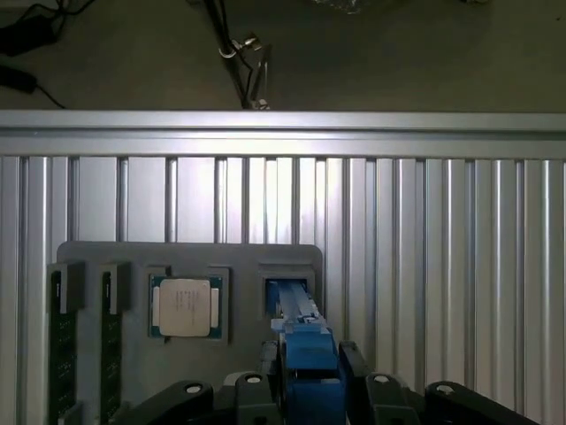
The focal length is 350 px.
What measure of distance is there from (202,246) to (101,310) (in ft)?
0.267

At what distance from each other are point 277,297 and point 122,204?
5.82 inches

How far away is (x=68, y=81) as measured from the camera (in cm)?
111.9

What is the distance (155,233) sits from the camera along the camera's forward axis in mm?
274

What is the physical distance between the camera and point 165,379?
0.264m

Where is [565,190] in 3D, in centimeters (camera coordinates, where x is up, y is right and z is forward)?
(2.1, 22.9, 27.9)

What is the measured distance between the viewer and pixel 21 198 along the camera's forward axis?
0.276m

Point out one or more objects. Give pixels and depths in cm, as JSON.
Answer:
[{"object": "small square chip", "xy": [184, 305], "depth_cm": 25.2}, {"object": "disk", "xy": [296, 305], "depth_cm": 15.1}, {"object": "holder", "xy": [247, 256], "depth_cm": 26.6}]

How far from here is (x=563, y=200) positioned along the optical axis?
0.913ft

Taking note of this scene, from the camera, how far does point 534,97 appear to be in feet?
3.737

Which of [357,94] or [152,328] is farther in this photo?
[357,94]

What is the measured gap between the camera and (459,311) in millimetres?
275

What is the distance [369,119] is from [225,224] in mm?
141

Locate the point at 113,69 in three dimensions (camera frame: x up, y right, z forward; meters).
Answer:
(0.480, -0.550, 1.125)

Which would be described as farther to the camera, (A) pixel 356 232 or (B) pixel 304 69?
(B) pixel 304 69

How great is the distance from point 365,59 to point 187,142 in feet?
3.381

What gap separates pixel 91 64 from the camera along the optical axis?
1.124 meters

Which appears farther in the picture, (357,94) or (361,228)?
(357,94)
